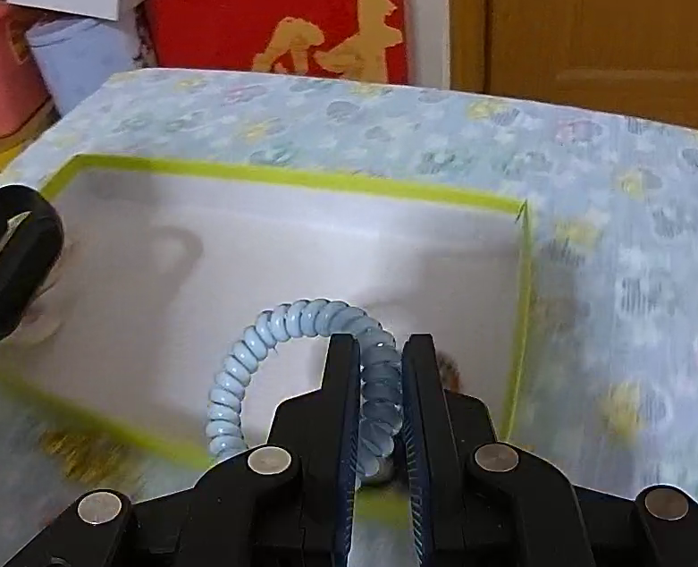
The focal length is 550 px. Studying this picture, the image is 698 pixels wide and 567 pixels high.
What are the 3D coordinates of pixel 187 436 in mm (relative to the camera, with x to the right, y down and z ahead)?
(-68, 66, 219)

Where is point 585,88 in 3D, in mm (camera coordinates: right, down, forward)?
(459, -368, 945)

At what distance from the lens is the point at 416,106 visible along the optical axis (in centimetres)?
36.8

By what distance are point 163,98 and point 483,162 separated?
0.890 ft

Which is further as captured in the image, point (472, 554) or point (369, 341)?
point (369, 341)

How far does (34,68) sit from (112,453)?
82.2 cm

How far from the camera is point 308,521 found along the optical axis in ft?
0.225

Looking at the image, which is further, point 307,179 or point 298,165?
point 298,165

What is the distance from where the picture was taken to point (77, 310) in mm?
273

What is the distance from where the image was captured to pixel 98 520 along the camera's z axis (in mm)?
62

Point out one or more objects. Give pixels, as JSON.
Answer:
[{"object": "blue coil tie", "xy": [281, 319]}]

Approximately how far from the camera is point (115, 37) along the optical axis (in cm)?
70.0

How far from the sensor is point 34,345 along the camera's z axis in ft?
0.848

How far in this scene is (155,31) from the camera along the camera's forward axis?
2.469 ft

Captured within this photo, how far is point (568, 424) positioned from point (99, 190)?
1.000 feet

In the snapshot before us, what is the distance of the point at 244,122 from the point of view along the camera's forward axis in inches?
15.01

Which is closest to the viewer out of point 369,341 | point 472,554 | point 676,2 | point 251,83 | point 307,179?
point 472,554

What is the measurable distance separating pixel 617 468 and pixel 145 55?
2.733 feet
